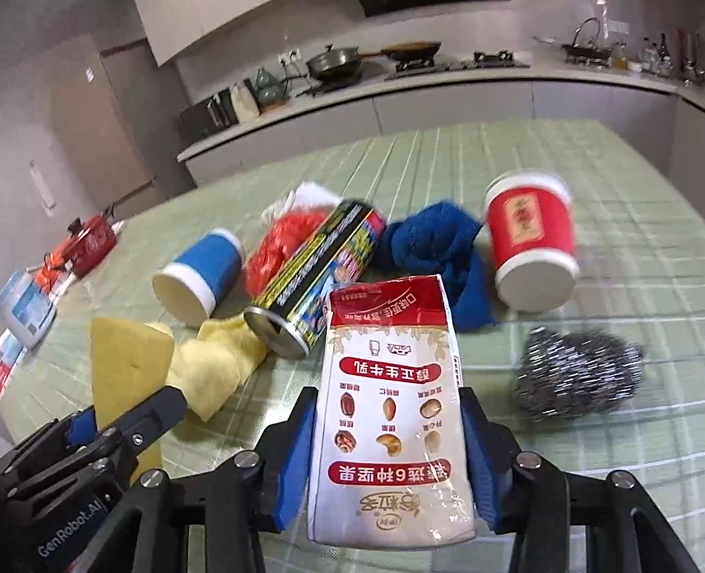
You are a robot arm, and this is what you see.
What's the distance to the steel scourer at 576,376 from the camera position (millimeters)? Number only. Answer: 120
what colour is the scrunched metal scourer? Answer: silver grey
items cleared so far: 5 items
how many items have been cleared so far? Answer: 5 items have been cleared so far.
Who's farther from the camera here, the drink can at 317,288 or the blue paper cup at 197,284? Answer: blue paper cup
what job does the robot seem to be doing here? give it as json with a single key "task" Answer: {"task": "picking up and sorting items from a cluttered table"}
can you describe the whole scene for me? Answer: a gripper is reaching over a table with a checked cloth, where cups, a can, cloths and a drink carton are scattered about. behind it there's a kitchen counter with pans and a stove along the wall.
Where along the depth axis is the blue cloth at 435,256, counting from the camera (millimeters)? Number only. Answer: 222
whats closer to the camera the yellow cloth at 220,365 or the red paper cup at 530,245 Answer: red paper cup
